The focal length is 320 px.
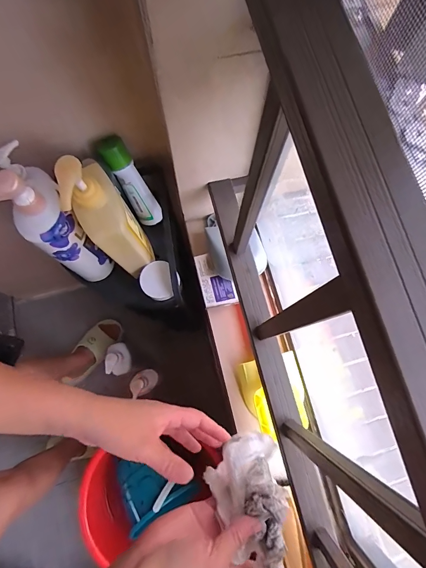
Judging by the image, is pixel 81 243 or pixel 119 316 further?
pixel 119 316

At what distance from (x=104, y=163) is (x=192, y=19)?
0.929 ft

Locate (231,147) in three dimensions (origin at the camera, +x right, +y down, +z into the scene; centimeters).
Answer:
(2.6, -19.3, 45.9)

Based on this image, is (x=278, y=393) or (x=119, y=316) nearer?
(x=278, y=393)

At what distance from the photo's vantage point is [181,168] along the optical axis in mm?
478

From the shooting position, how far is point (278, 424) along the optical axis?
437mm

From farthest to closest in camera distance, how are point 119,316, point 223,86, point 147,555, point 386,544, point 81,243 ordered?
point 119,316, point 386,544, point 81,243, point 223,86, point 147,555

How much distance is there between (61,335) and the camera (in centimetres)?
125.4

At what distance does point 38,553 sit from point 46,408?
1104mm

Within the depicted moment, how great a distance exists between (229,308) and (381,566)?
0.445 metres

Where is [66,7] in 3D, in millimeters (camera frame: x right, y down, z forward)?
(-125, -236, 278)

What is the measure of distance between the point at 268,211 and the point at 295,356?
279mm

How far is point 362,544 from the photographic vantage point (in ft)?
1.631

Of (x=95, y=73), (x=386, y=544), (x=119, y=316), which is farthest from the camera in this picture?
(x=119, y=316)

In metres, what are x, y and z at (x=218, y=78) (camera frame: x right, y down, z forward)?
(0.007, -0.230, 0.363)

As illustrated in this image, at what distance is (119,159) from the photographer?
520mm

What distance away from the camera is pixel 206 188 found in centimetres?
53.0

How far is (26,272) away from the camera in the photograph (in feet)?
3.138

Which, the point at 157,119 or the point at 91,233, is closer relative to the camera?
the point at 91,233

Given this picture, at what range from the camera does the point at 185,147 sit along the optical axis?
44.2 cm

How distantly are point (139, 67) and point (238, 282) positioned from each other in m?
0.338

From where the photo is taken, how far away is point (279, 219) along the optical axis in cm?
65.5

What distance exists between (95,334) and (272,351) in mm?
849
